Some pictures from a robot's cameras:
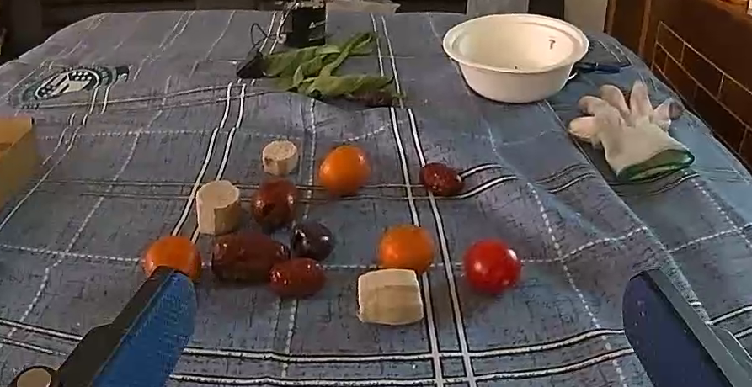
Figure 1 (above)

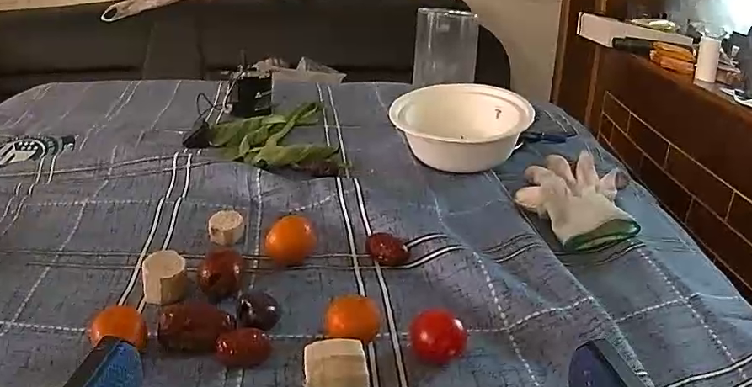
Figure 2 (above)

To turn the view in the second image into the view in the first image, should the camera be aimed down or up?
Down
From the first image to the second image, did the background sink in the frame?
Yes
